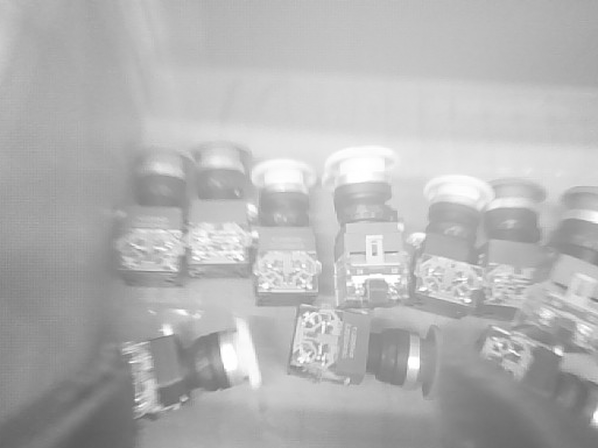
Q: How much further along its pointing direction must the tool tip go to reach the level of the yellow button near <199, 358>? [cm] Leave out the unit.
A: 14.1
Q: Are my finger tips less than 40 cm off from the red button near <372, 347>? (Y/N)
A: Y
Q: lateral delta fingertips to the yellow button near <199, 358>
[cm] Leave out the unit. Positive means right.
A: -3.6
